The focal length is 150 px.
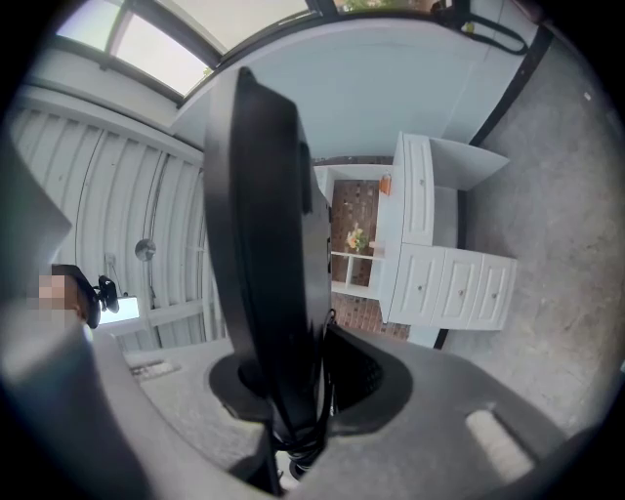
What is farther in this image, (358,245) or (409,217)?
(358,245)

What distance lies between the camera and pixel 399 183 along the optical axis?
27.28 inches

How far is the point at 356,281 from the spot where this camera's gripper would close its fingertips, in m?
1.31

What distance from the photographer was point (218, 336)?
163.4cm

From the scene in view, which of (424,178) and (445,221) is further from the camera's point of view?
(445,221)

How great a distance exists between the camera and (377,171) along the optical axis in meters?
1.06

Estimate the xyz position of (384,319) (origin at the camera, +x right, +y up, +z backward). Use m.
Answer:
(0.353, -0.346, -0.651)

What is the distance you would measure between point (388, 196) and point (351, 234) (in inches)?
19.80

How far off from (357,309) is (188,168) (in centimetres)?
255.0

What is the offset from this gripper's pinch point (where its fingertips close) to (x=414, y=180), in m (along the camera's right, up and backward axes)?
(0.497, 0.394, -0.483)

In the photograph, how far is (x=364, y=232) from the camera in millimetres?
1321

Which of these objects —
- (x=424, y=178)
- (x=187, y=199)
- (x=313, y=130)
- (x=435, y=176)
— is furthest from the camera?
(x=187, y=199)

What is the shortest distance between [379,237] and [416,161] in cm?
70.1

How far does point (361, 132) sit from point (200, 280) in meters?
2.56

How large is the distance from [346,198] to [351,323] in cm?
124.1

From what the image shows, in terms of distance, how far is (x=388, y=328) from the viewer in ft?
3.98

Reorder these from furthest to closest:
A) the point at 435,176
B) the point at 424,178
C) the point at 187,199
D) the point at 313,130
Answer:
the point at 187,199, the point at 313,130, the point at 435,176, the point at 424,178

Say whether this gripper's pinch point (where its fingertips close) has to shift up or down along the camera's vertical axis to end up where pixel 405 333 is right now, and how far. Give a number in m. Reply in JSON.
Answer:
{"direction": "down", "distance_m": 0.734}

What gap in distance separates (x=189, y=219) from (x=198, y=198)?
297 mm

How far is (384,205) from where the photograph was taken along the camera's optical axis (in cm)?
117.3

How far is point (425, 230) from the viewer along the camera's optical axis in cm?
57.9

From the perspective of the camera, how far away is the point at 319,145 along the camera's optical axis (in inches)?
50.99

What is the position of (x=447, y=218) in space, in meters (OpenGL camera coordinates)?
(1.160, 0.278, -0.992)

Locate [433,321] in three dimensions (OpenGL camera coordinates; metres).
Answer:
(0.581, -0.347, -0.554)

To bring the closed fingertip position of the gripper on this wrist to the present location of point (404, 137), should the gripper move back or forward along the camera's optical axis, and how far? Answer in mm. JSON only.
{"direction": "forward", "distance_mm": 489}

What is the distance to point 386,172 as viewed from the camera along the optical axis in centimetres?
104.2

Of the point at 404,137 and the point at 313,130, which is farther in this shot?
the point at 313,130
